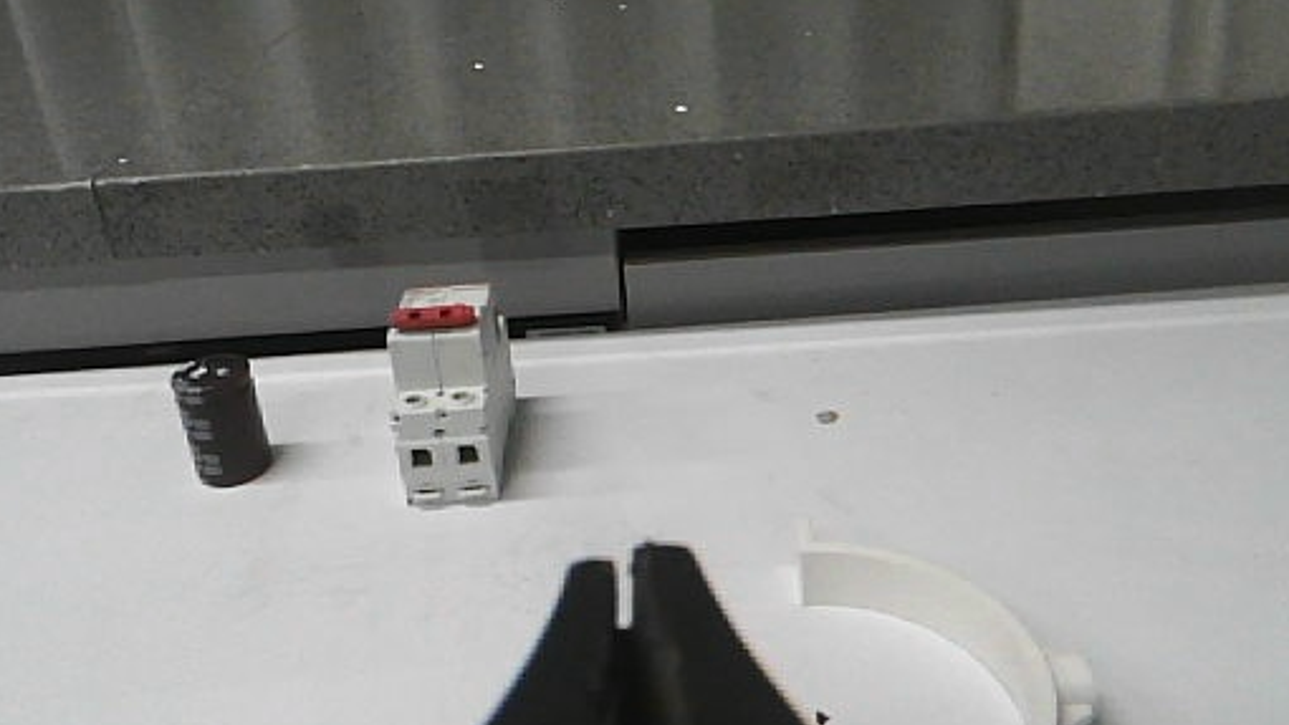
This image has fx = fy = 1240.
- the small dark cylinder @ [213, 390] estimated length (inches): 2
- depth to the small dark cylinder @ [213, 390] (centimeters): 48
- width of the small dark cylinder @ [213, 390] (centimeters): 3
